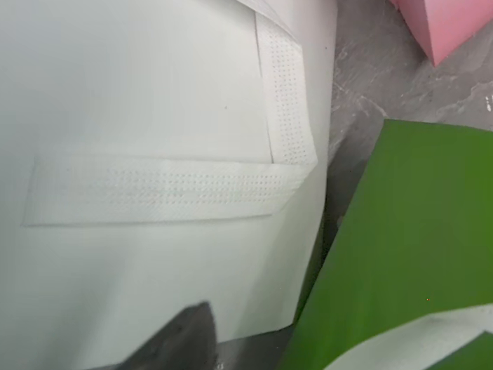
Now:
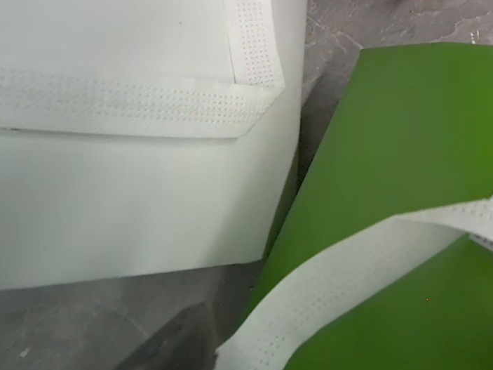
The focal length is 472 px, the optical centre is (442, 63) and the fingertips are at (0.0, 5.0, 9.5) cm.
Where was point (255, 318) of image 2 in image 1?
out of view
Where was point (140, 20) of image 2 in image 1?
[193, 110]
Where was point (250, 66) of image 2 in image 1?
[286, 144]
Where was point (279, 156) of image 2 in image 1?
[308, 220]
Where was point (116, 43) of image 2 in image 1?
[173, 134]
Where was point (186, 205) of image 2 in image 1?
[227, 278]
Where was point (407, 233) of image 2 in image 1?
[439, 329]
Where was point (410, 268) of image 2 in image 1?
[441, 357]
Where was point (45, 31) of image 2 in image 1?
[117, 129]
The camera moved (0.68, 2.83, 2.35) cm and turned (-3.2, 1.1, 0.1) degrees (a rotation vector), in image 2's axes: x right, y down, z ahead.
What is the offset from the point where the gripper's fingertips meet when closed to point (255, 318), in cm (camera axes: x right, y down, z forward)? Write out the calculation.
Same point in image 1: out of view, so can't triangulate
Depth ~ 15.0 cm
Right of the camera ~ -5.9 cm
Down from the camera ~ 7.6 cm
Offset = (right, down, depth) - fingertips = (-5.9, 7.6, 15.0) - (0.0, 5.0, 9.5) = (-5.9, 2.6, 5.5) cm
Would the fingertips close on that exact spot? no
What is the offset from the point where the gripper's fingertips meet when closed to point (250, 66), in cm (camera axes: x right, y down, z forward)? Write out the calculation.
Same point in image 1: (286, 144)
Lens distortion: small, but non-square pixels can throw off triangulation
Depth ~ 25.8 cm
Right of the camera = (x - centre x) * depth / focal length = (250 - 442) * 25.8 / 472 = -10.5 cm
Down from the camera = (y - centre y) * depth / focal length = (66 - 63) * 25.8 / 472 = 0.2 cm
Offset = (right, down, depth) - fingertips = (-10.5, 0.2, 25.8) - (0.0, 5.0, 9.5) = (-10.5, -4.8, 16.3) cm
Would the fingertips close on that exact spot? no
